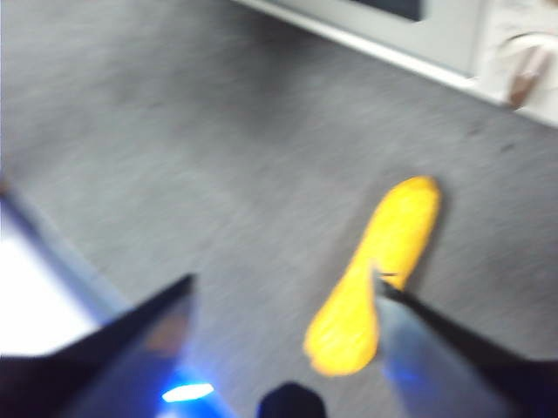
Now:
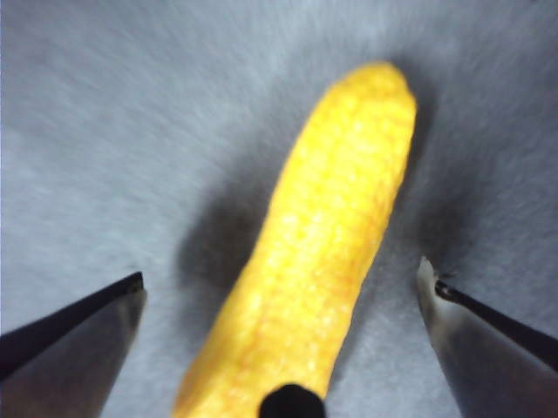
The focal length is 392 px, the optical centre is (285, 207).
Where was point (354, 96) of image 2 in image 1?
[407, 188]
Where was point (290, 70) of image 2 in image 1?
[379, 179]
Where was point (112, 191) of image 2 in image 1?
[287, 230]
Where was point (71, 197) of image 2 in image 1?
[267, 231]
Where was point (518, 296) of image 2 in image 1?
[501, 301]
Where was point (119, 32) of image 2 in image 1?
[301, 160]
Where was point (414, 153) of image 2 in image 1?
[442, 221]
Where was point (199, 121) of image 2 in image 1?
[333, 200]
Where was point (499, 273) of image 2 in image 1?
[489, 287]
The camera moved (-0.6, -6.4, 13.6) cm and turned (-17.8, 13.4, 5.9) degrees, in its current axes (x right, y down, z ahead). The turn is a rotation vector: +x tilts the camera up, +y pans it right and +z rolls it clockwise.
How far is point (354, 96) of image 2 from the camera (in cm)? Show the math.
In image 1: (407, 188)
Lens distortion: small
Corrected for the turn = (407, 188) rotated by (17.8, -13.4, -5.9) degrees = (307, 55)
Parallax in x = 307 - 354 = -47 px
Pixels from centre = 307 - 285 = 22 px
Depth = (focal length * move right - pixels from centre * move ahead) / parallax = (392 * (-0.6) - 22 * 13.6) / (-47) = (-235.2 - 299.2) / (-47) = -534.4 / (-47) = 11.4 cm
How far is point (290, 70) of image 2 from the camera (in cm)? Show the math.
In image 1: (379, 179)
Lens distortion: small
Corrected for the turn = (379, 179) rotated by (17.8, -13.4, -5.9) degrees = (278, 46)
Parallax in y = 46 - 70 = -24 px
Pixels from centre = 46 - 207 = -161 px
Depth = (focal length * move down - pixels from centre * move ahead) / parallax = (392 * (-6.4) - (-161) * 13.6) / (-24) = (-2508.8 - (-2189.6)) / (-24) = -319.2 / (-24) = 13.3 cm
